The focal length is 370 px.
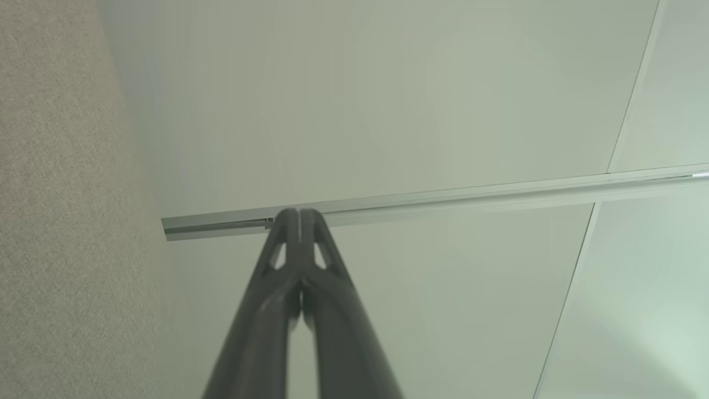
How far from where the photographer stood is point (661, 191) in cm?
99.9

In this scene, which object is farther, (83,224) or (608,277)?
(608,277)

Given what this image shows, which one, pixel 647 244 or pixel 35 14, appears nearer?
pixel 35 14

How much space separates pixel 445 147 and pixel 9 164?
0.758 m

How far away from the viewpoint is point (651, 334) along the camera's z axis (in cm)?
128.2

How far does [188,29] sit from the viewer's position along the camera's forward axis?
23.88 inches

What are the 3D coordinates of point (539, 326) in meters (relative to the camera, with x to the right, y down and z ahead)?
(0.546, 0.376, 1.162)

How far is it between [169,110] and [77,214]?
0.472 m

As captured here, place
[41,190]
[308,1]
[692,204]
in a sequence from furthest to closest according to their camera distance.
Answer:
[692,204] → [308,1] → [41,190]

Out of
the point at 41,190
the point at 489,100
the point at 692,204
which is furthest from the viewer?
the point at 692,204

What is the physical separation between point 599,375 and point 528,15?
1.229 meters

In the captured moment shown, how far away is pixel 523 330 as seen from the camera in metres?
1.157

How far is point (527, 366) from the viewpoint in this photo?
1.239m

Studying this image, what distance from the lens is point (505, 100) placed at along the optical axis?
0.806 m

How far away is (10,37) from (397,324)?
1.007m

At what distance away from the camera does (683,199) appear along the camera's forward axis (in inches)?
40.75

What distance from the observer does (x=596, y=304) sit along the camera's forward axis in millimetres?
1160

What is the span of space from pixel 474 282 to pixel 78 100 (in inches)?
38.55

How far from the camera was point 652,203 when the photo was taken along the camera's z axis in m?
1.021

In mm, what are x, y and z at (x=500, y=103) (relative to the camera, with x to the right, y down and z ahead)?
(303, -201, 807)

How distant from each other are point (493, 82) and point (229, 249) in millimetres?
671

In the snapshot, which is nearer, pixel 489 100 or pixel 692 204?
pixel 489 100

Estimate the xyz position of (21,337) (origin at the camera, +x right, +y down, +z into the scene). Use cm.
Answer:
(-18.1, 7.7, 17.7)
